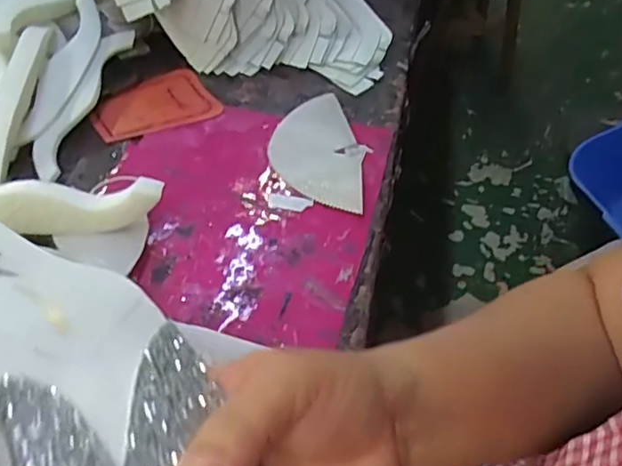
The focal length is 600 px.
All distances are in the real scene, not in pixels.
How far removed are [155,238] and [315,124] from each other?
0.592 feet

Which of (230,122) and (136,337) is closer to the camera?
(136,337)

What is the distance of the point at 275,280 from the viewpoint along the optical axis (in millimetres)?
428

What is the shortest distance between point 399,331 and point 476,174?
554 mm

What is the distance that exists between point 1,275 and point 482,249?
1268mm

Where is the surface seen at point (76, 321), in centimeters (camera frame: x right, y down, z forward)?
(-8.4, 3.2, 21.6)

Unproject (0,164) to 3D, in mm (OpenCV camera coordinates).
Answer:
(-239, -52, 461)

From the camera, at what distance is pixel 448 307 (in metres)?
1.266

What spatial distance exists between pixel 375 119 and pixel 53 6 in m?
0.328

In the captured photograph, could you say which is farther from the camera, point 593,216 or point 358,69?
point 593,216

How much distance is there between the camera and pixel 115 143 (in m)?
0.523

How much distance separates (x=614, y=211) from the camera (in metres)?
1.360

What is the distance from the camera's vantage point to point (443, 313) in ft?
4.122

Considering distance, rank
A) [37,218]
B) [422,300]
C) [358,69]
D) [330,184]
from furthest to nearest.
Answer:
[422,300] → [358,69] → [330,184] → [37,218]

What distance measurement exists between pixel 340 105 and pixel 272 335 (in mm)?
264

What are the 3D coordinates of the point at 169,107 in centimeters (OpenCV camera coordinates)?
(-13.1, -11.7, 55.7)

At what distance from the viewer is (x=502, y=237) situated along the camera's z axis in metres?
1.419

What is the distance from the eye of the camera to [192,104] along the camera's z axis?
561mm

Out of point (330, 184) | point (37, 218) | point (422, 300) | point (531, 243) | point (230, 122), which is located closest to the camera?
point (37, 218)

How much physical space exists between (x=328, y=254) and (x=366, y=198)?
6.8cm

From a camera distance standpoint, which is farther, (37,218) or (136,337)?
(37,218)

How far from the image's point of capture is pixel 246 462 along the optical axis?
0.183 meters

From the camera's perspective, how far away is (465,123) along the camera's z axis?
1.761 meters
